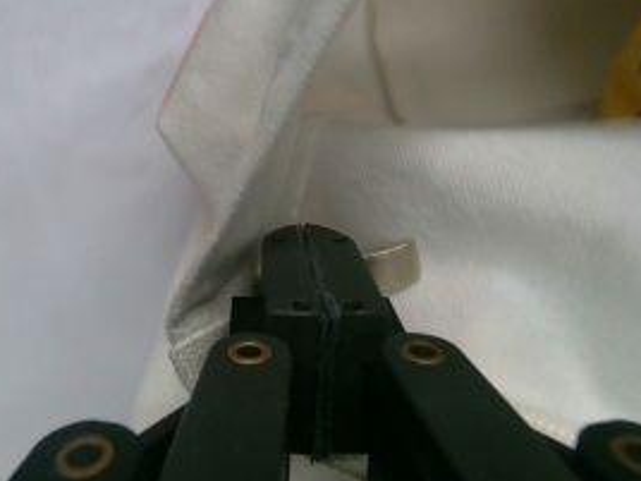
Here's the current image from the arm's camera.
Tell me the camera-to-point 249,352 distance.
74 mm
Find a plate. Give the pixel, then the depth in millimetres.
not found
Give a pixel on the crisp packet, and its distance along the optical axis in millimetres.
can't see any crisp packet
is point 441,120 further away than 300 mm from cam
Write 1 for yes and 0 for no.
0
